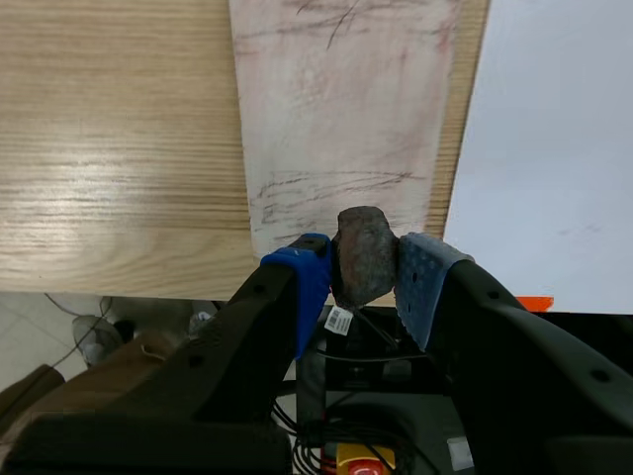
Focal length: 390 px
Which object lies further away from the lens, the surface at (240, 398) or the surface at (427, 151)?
the surface at (427, 151)

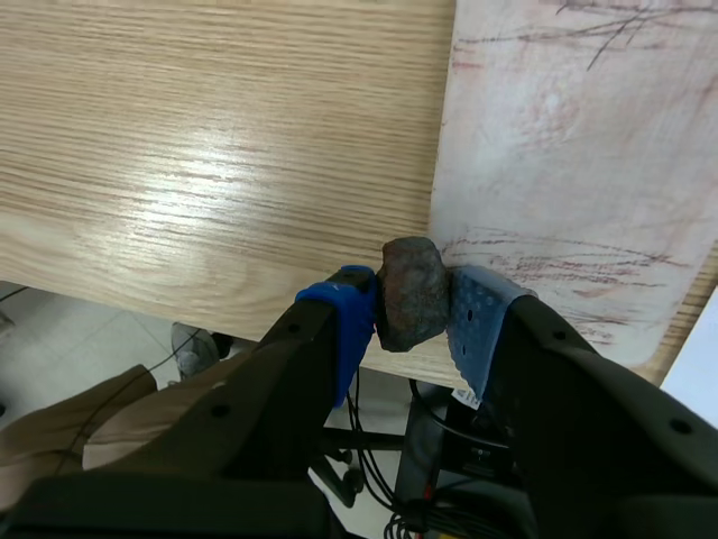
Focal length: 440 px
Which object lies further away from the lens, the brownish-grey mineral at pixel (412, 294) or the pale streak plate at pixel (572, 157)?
the brownish-grey mineral

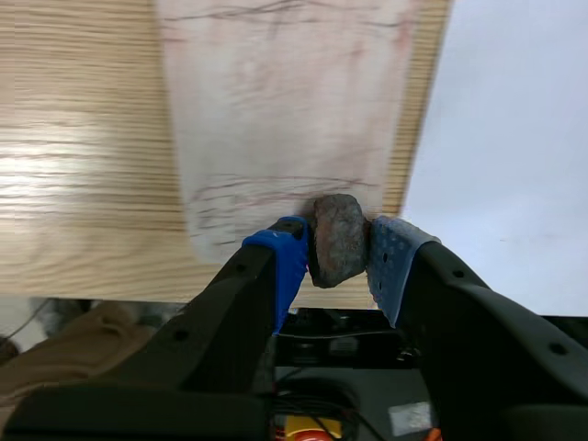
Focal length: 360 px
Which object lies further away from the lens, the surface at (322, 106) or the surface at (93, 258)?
the surface at (93, 258)

